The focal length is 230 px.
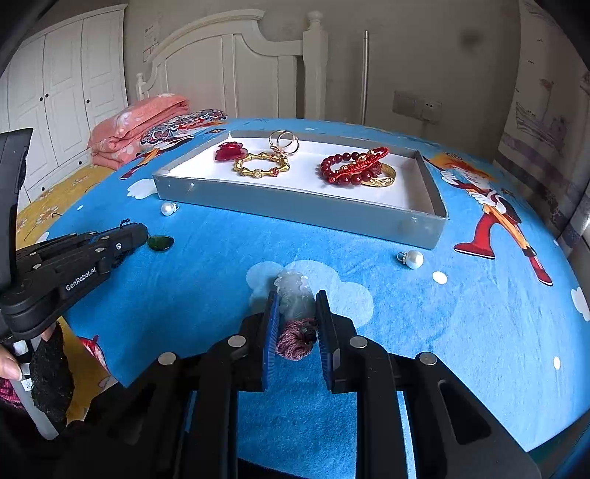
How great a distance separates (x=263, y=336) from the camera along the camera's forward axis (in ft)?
0.256

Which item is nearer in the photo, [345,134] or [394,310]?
[394,310]

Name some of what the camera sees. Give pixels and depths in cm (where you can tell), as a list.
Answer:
- grey tray (295,208): 18.0 cm
- pale translucent pendant (293,291): 11.9 cm
- gold bangle (384,177)

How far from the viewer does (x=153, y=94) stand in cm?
112.7

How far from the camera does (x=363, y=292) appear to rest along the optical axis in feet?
0.452

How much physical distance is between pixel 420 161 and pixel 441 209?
119mm

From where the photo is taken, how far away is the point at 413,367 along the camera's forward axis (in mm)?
62

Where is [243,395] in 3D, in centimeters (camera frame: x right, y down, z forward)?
(-2.6, 7.4, 9.1)

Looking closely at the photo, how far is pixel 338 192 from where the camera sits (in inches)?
8.85

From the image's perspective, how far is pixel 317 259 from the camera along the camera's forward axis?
0.524 feet

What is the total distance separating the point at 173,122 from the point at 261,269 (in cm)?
90.2

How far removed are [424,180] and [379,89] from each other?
0.662 m

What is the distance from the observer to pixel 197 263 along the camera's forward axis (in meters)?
0.157

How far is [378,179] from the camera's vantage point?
22.8cm

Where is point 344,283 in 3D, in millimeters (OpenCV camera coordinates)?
(31, 26, 144)

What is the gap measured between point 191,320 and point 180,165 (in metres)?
0.209

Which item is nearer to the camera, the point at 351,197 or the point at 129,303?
the point at 129,303

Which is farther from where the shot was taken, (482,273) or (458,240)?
(458,240)
